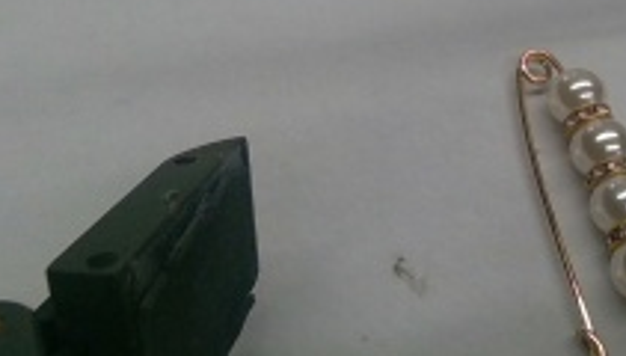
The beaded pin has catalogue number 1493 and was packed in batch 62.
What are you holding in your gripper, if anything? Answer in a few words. Nothing that I can see
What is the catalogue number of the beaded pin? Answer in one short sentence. The beaded pin's catalogue number is 1493.
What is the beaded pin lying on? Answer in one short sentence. The beaded pin is lying on a plain, pale grey surface.
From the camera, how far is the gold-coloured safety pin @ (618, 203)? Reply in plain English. The gold-coloured safety pin @ (618, 203) sits about 11.2 cm away.
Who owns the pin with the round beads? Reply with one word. Unknown
